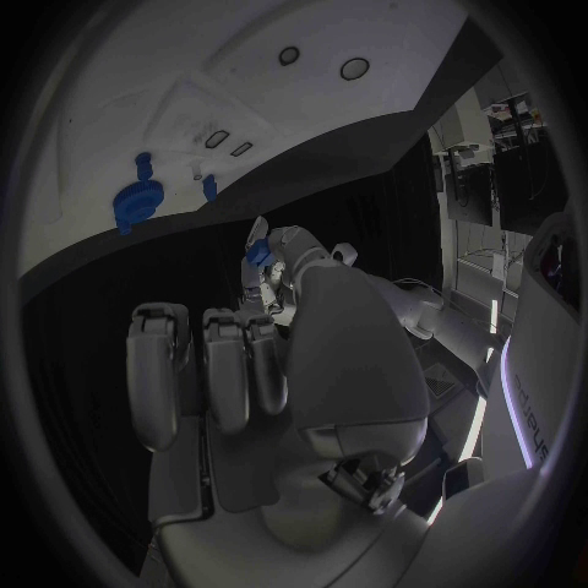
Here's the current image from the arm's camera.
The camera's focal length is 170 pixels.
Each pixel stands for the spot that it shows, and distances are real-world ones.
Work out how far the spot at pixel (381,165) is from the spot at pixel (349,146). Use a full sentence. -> The Euclidean distance from the spot at pixel (381,165) to the spot at pixel (349,146) measures 25.2 cm.
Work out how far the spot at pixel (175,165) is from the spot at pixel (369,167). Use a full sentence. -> The Euclidean distance from the spot at pixel (175,165) to the spot at pixel (369,167) measures 46.9 cm.
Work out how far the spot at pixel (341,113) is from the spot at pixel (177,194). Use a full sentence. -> The Euclidean distance from the spot at pixel (341,113) to the spot at pixel (177,194) measures 22.5 cm.
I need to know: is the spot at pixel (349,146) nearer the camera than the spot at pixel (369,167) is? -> Yes.
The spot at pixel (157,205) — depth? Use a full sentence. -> The z-distance from the camera to the spot at pixel (157,205) is 14.4 cm.
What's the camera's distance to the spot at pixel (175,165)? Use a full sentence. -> The spot at pixel (175,165) has a depth from the camera of 12.6 cm.
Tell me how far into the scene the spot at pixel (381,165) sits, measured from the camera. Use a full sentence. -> The distance between the camera and the spot at pixel (381,165) comes out to 39.0 cm.
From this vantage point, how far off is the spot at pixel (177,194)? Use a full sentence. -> The spot at pixel (177,194) appears at a camera distance of 18.5 cm.
